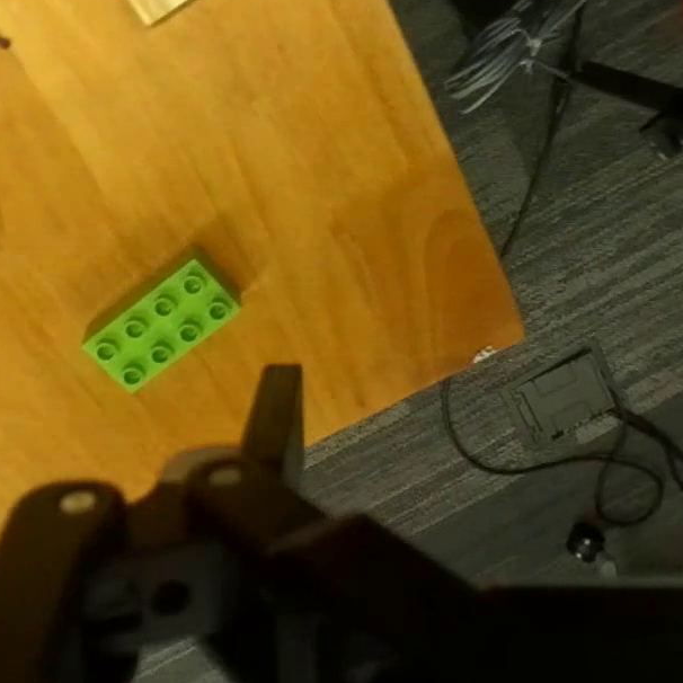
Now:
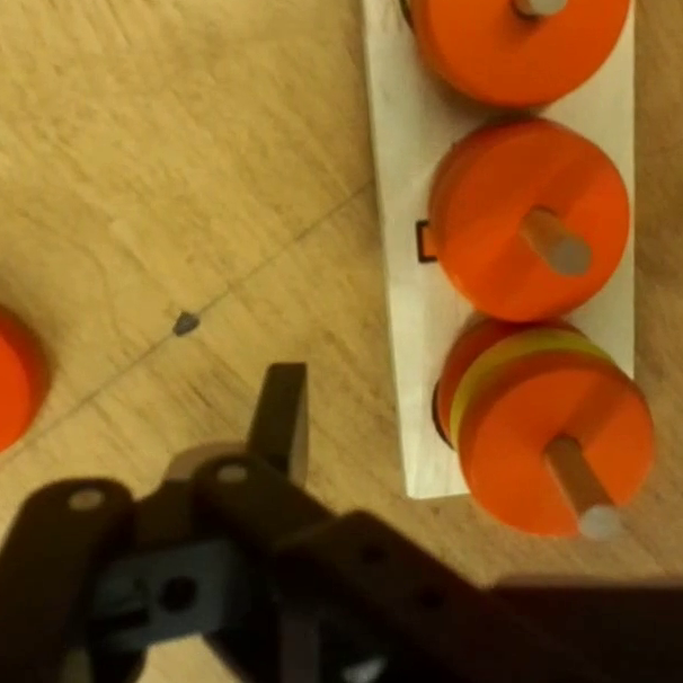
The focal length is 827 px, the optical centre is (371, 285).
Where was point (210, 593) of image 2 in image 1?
on the gripper
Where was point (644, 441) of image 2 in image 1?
out of view
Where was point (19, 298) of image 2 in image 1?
out of view
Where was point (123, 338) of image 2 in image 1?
out of view
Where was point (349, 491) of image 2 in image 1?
out of view
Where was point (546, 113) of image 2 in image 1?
out of view
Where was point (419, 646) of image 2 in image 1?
on the gripper
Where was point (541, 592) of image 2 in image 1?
on the gripper
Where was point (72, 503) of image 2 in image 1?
on the gripper
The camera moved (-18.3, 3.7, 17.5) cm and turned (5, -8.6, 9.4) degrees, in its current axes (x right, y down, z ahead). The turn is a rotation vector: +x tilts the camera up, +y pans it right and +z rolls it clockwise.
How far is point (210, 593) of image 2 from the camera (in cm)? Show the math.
Match in image 1: it moves with the camera, so can't triangulate
Estimated depth ≈ 11.6 cm
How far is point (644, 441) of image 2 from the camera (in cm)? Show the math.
Match in image 1: out of view, so can't triangulate
Estimated depth ≈ 15.5 cm
